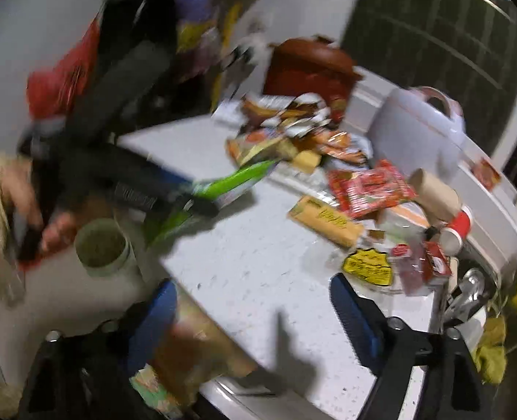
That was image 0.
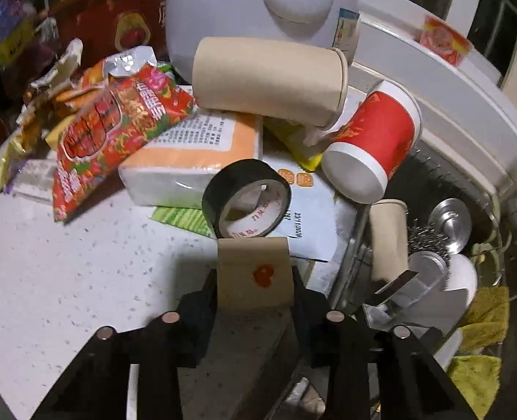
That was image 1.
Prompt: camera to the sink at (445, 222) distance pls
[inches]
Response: 9.1

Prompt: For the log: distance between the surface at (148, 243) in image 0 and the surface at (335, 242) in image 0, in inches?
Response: 7.9

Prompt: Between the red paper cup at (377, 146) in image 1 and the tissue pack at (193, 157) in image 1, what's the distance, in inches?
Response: 4.6

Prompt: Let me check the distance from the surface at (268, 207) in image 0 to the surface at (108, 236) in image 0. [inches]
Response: 41.2

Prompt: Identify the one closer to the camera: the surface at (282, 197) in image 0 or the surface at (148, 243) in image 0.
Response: surface at (148, 243) in image 0

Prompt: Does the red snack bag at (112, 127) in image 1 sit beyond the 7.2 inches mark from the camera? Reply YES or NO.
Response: NO

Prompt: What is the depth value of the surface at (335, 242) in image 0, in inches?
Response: 10.0

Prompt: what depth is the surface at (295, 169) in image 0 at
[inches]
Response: 12.6

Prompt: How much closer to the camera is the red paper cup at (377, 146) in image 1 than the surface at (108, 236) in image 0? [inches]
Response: 32.8

